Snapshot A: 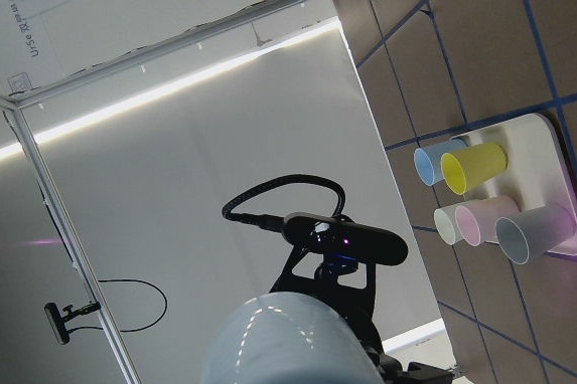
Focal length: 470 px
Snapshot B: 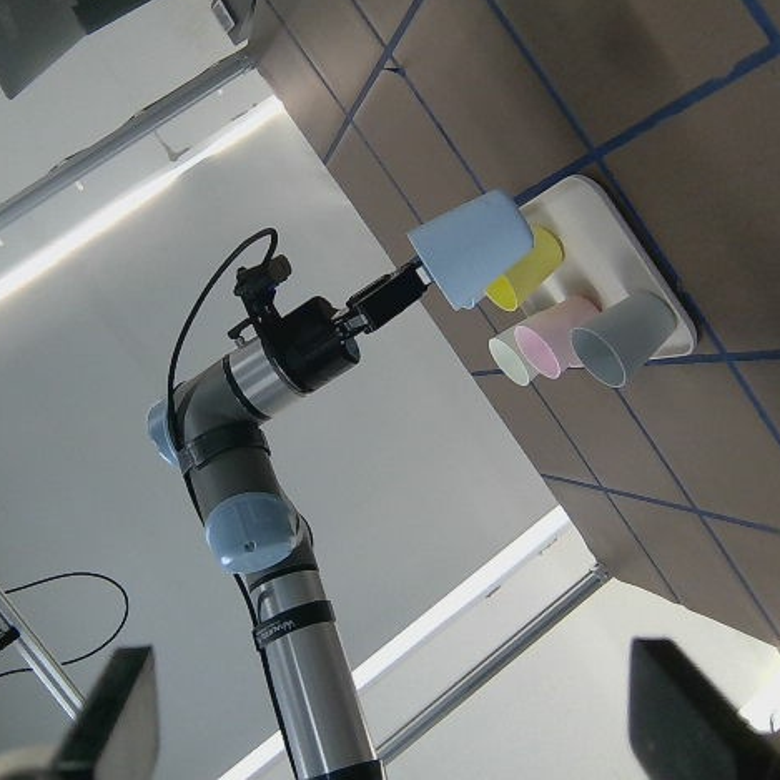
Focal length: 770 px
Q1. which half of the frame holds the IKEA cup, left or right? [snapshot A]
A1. right

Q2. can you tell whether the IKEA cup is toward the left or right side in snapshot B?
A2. right

